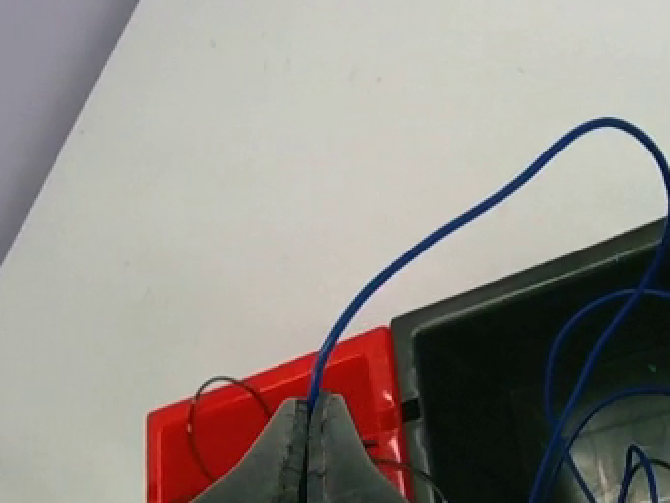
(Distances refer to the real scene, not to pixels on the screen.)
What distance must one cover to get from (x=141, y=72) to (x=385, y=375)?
39.4 cm

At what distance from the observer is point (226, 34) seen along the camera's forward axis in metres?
0.535

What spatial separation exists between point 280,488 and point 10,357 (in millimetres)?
509

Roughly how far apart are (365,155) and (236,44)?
15.7 cm

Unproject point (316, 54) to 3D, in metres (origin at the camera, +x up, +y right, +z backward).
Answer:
(0.116, -0.011, -0.473)

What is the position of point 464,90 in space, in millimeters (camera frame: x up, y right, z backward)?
(80, 64, -395)

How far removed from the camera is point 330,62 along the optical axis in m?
0.463

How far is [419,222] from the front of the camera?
0.381 m

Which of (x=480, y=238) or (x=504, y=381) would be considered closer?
(x=504, y=381)

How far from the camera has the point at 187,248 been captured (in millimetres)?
478

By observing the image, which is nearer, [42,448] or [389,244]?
[389,244]

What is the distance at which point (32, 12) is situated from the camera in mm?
584

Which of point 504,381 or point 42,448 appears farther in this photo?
point 42,448

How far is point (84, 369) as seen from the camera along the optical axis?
1.627 feet

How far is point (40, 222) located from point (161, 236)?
0.148 m

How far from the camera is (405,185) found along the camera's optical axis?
1.296 ft

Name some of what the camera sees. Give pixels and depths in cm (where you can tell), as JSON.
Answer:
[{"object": "black bin", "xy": [597, 321], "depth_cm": 26.1}, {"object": "blue cable", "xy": [498, 195]}]

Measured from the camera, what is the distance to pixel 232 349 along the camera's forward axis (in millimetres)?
423
